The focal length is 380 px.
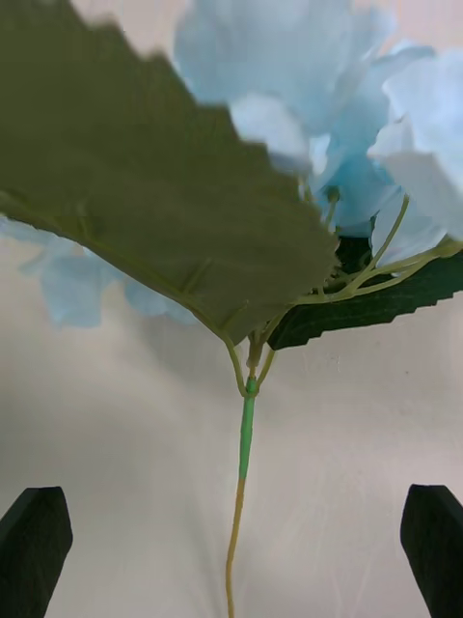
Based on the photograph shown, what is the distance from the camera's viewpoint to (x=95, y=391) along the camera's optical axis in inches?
7.92

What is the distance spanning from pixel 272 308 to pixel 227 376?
8.9cm

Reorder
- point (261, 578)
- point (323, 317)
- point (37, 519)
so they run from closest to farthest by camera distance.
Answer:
point (37, 519) < point (323, 317) < point (261, 578)

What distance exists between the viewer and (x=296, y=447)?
0.18 metres

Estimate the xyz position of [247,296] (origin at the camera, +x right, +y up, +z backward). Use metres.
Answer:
(0.006, 0.004, -0.101)

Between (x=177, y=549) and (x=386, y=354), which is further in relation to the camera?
(x=177, y=549)

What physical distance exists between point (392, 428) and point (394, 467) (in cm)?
1.9

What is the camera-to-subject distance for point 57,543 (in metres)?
0.09

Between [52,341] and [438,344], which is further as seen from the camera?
[52,341]

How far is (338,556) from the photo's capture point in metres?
0.18

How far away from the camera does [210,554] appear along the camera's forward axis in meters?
0.20

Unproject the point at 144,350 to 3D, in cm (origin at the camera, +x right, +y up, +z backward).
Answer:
(-4.2, -2.0, -19.5)

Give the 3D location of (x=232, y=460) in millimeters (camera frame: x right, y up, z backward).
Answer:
(3, -75, -190)

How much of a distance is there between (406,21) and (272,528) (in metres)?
0.24

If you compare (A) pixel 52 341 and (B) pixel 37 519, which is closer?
(B) pixel 37 519

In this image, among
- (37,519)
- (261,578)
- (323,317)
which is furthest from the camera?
(261,578)

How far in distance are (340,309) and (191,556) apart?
0.16 m

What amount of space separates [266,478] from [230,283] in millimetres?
131

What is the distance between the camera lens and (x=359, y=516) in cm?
18.1

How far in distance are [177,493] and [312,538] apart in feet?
0.23

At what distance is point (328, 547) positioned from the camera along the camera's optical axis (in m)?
0.18

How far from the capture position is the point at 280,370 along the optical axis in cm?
18.4

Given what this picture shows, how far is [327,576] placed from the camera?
0.610 ft
